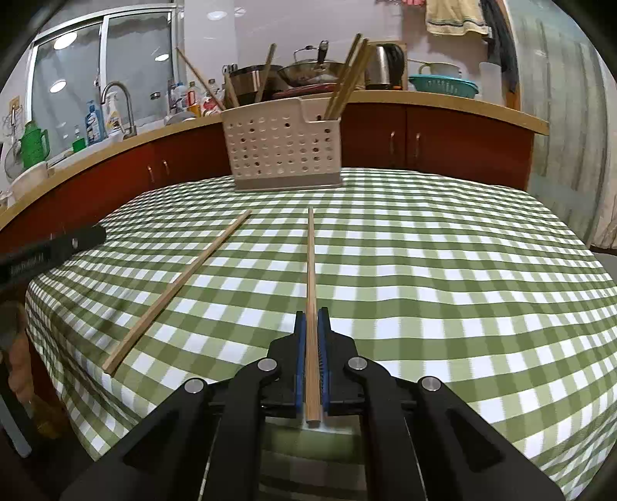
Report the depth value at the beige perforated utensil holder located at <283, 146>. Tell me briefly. About 32.1cm.
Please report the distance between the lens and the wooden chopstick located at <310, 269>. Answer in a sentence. It's 16.9cm away.
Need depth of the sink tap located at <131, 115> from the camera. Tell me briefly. 75.9cm.
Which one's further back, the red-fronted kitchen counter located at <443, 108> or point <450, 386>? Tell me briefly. Probably the red-fronted kitchen counter located at <443, 108>.
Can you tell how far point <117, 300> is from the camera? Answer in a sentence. It's 16.9cm away.
